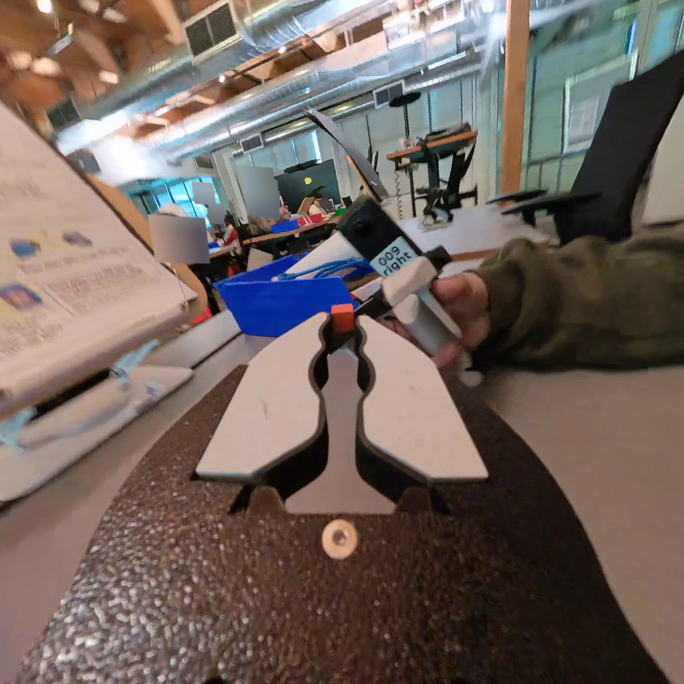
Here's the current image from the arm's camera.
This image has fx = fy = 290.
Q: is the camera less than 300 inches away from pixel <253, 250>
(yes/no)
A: yes
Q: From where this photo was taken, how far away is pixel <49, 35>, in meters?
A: approx. 3.337 meters
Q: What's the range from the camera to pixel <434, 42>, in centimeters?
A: approx. 443.2 centimeters
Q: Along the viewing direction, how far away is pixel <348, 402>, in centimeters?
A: approx. 29.3 centimeters
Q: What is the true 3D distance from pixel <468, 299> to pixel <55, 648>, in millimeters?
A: approx. 273 millimeters
